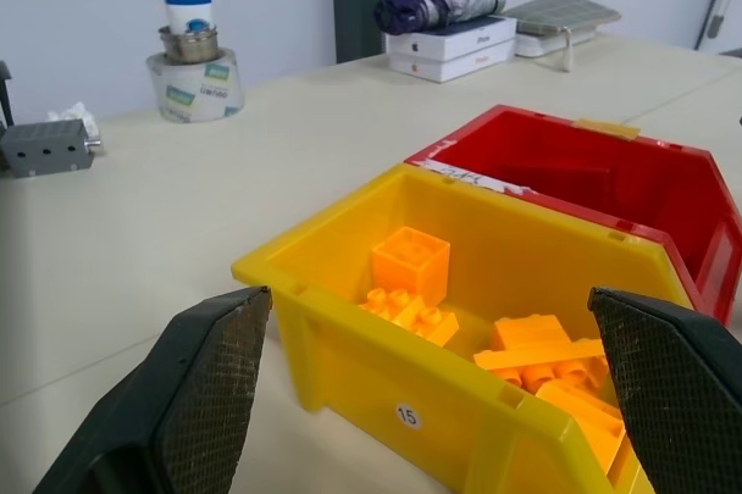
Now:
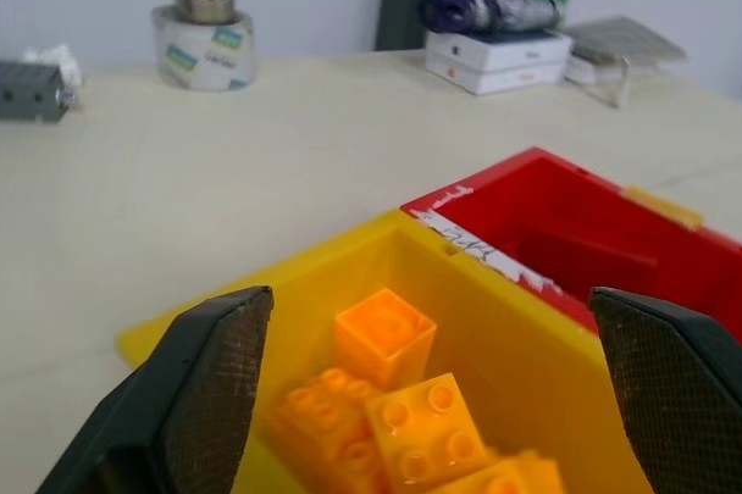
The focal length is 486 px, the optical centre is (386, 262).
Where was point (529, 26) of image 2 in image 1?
[475, 14]
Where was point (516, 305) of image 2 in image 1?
[506, 207]
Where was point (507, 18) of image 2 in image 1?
[454, 11]
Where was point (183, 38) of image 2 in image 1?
[179, 78]
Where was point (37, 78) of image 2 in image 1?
[68, 132]
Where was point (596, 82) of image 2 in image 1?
[543, 53]
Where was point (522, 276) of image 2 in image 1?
[506, 188]
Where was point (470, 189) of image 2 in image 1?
[454, 141]
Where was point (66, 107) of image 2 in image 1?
[93, 154]
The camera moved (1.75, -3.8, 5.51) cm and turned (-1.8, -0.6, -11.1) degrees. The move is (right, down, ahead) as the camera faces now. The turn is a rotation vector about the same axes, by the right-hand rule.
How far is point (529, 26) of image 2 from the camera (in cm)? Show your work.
In image 1: (475, 14)
Lens distortion: small
Corrected for the turn = (475, 14) rotated by (1.8, 0.6, 11.1) degrees = (530, 17)
Shift in y = 17 - 26 = -9 px, too small to triangulate
Depth by eye: about 57.3 cm
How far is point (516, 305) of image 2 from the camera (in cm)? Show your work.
In image 1: (506, 207)
Lens distortion: small
Corrected for the turn = (506, 207) rotated by (1.8, 0.6, 11.1) degrees = (522, 216)
Shift in y = 216 - 305 = -89 px
Pixels from centre = 216 - 262 = -46 px
Depth = (focal length * move down - pixels from centre * move ahead) / shift = (486 * (-3.8) - (-46) * 5.51) / (-89) = (-1846.8 - (-253.46)) / (-89) = -1593.34 / (-89) = 17.9 cm
